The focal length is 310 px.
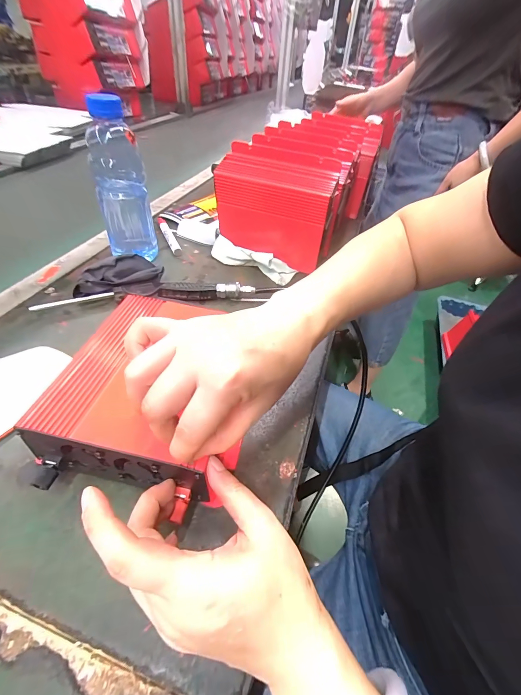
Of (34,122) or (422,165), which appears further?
(34,122)

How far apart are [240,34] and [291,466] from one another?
6.411 feet

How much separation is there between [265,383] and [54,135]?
1045mm

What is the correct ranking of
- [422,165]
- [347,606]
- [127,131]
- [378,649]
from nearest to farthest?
[378,649] → [347,606] → [127,131] → [422,165]

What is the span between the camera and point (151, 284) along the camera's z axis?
0.431 metres

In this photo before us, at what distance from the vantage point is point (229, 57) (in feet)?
4.508

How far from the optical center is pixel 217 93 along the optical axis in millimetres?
1477

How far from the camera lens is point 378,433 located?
0.503 metres

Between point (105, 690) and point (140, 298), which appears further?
point (140, 298)

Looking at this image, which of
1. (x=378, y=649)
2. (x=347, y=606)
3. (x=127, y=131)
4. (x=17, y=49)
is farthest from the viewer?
(x=17, y=49)

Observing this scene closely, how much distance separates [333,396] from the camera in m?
0.580

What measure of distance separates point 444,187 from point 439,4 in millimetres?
301

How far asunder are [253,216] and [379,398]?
3.395ft

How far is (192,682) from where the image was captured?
18.7 cm

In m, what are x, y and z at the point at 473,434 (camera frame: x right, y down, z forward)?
(0.124, 0.051, 0.181)

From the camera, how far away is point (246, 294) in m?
0.450

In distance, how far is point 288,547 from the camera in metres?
0.192

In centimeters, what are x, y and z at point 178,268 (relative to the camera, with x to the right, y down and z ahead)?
(-13.2, -12.6, 49.9)

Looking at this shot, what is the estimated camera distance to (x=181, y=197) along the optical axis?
27.72 inches

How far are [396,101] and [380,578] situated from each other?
950mm

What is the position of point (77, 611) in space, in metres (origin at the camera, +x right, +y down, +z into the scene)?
(-0.120, 0.172, 0.204)

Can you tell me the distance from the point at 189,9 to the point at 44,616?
1.518 m

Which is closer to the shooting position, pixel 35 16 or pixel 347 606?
pixel 347 606
